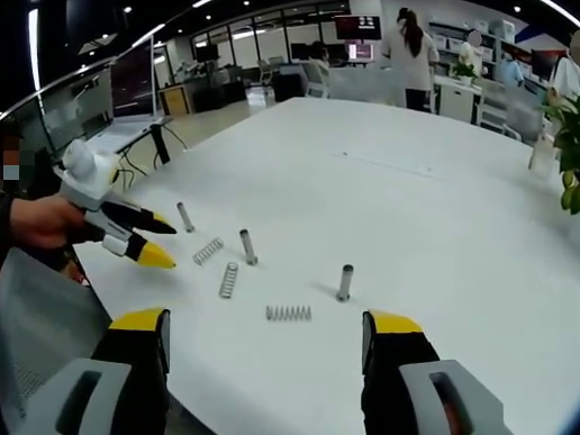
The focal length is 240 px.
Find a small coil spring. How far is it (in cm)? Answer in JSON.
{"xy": [200, 256], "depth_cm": 35.9}
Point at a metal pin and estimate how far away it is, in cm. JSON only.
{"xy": [253, 259], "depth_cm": 32.9}
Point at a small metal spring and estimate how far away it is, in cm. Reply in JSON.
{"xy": [230, 273], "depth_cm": 32.4}
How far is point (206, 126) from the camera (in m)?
3.817
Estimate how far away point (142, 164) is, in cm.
295.5
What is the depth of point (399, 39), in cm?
155.1
